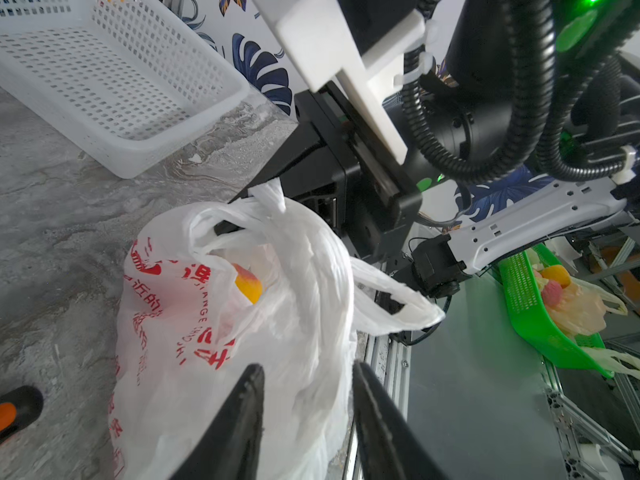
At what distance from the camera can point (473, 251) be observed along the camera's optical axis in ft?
1.352

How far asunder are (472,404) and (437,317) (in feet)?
1.557

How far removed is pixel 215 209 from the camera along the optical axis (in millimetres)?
141

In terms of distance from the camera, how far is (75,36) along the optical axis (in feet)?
1.346

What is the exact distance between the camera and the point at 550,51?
0.256ft

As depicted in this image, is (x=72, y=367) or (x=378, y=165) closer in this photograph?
(x=378, y=165)

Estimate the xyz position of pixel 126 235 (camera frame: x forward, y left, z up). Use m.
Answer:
(0.324, 0.240, 0.006)

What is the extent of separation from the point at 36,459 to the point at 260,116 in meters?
0.576

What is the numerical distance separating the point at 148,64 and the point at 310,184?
49.9 centimetres

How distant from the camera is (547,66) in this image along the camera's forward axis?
8.0cm

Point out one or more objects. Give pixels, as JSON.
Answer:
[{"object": "peach", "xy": [248, 283]}]

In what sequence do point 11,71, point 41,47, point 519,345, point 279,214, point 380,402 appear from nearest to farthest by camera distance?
point 380,402 < point 279,214 < point 11,71 < point 41,47 < point 519,345

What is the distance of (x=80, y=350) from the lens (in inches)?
10.07

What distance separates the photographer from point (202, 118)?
343mm

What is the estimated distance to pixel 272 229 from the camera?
5.41 inches

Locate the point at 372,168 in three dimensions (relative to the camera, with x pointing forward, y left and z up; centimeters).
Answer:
(14.6, -2.8, 3.7)

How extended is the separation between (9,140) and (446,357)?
738 millimetres

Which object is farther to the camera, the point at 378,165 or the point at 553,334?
the point at 553,334
